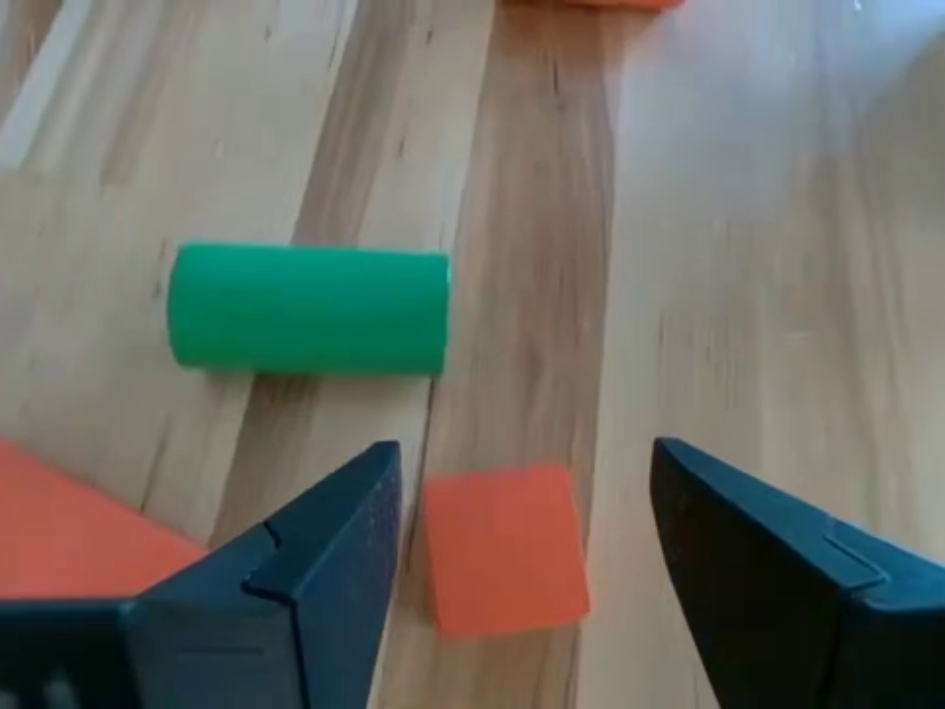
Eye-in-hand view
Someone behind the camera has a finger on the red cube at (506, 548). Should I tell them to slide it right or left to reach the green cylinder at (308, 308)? left
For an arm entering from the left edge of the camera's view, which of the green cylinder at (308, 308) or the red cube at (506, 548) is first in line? the green cylinder
